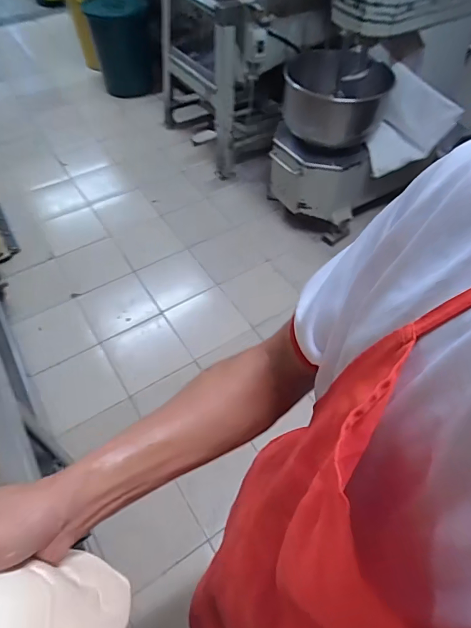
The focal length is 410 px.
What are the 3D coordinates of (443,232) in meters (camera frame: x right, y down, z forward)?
(0.125, -0.049, 0.243)

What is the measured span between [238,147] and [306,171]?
0.647m

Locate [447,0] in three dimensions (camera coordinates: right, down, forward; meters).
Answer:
(0.760, -1.122, 1.440)

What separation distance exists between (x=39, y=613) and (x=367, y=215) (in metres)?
2.154

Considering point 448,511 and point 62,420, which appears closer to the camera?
point 448,511

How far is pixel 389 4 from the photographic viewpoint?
133.0 centimetres

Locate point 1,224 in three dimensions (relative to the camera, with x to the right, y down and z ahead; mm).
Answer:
(-1219, -465, 2136)

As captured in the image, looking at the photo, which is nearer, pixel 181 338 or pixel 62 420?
pixel 62 420

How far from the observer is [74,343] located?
70.65 inches

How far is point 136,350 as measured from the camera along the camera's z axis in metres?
1.770

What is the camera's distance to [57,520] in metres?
0.308

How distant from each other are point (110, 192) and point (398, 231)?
8.105 ft

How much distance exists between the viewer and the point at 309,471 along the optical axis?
1.046ft

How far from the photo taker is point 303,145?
1.688 m

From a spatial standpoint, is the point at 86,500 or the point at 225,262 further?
the point at 225,262

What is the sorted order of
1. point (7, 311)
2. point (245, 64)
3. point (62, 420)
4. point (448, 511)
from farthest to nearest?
point (245, 64) → point (7, 311) → point (62, 420) → point (448, 511)

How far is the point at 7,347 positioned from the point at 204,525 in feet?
3.445

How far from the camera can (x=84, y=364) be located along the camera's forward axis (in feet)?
5.531

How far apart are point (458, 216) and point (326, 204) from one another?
1736 mm

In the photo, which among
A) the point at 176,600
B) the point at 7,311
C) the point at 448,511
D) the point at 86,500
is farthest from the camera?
the point at 7,311

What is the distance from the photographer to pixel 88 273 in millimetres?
2031

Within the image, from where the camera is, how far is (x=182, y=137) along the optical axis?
8.556 feet

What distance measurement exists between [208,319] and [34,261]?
0.941 meters
